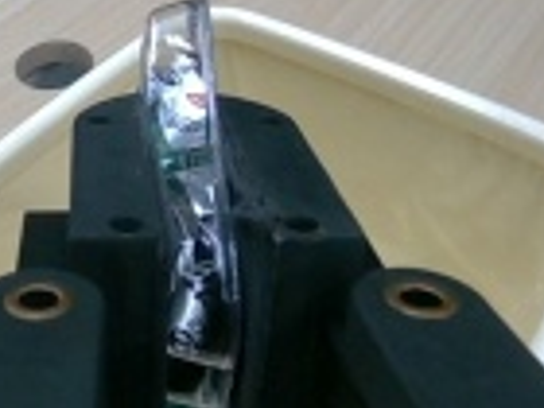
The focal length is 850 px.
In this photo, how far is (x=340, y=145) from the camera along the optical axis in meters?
0.32

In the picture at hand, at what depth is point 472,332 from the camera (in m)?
0.07

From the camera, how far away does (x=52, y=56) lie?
20.44 inches

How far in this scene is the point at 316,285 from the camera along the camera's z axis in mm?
82

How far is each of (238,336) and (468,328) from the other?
2.3 cm

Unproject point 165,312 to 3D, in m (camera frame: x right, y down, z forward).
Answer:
(-0.011, 0.010, 0.082)

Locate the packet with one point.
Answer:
(184,157)

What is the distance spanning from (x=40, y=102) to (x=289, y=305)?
43.5cm

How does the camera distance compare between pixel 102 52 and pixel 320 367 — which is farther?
pixel 102 52

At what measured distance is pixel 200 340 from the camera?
0.287 feet

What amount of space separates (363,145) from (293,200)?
22.6cm

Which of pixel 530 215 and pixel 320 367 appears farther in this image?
pixel 530 215

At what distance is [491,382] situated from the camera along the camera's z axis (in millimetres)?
67

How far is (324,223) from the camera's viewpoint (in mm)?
83

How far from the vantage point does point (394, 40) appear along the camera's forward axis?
54.2 centimetres

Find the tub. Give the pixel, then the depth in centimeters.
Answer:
(538,172), 27.7 centimeters

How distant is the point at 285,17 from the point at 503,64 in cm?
13.5

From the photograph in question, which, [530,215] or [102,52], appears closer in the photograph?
[530,215]

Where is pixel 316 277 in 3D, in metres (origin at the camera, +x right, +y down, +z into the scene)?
(0.004, 0.007, 0.081)
